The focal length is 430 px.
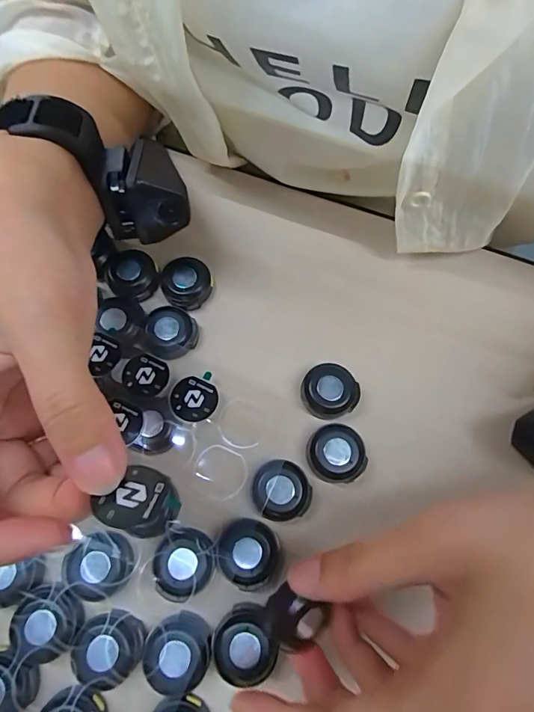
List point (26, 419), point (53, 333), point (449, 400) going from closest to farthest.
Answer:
point (53, 333) < point (26, 419) < point (449, 400)

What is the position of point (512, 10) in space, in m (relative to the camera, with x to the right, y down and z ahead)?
(0.080, -0.112, 0.140)

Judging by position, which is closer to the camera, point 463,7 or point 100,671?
point 463,7

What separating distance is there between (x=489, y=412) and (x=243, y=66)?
227 millimetres

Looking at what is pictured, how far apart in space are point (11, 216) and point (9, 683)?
0.194 meters

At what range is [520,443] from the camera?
203 millimetres

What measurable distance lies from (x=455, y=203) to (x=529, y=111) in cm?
5.9

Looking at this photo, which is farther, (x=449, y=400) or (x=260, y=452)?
(x=449, y=400)

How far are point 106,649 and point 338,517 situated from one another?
12.1 centimetres

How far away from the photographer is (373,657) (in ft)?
0.573

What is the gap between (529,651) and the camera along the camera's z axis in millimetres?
120

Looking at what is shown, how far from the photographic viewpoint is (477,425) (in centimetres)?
24.3

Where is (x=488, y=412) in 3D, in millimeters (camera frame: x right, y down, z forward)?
(125, 32, 246)

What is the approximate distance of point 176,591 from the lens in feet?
0.656

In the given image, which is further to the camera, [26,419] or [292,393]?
[292,393]

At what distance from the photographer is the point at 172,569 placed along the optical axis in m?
0.202

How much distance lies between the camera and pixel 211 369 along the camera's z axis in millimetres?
238

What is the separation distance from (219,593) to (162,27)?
25.4 centimetres

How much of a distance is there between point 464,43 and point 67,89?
7.84 inches

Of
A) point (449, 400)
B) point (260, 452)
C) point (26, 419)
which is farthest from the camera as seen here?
point (449, 400)

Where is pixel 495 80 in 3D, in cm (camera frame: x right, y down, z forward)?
(8.6, -10.3, 16.3)

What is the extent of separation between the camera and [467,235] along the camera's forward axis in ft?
0.794

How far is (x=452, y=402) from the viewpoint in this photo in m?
0.247
